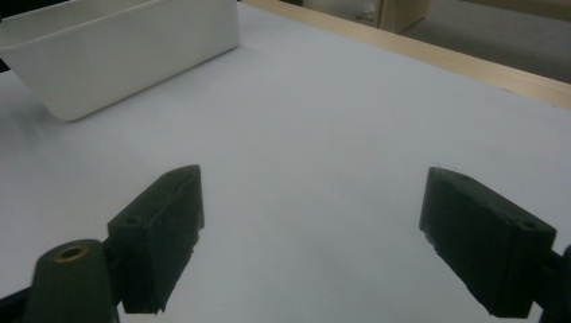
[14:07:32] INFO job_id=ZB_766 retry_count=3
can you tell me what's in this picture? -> two dark gripper fingers reach over a white tabletop with a light wooden edge, and a white plastic container sits at the upper left.
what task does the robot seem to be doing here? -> it's not clear, but the gripper is open over a mostly bare white surface, so it may be about to start or have just finished moving something.
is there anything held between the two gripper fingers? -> no, the space between the fingers is empty.
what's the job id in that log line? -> it's ZB_766
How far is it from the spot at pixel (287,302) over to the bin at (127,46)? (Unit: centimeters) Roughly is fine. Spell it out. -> Thirty-two centimetres
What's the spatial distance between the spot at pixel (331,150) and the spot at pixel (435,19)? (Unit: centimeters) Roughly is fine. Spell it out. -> Two hundred twenty-six centimetres
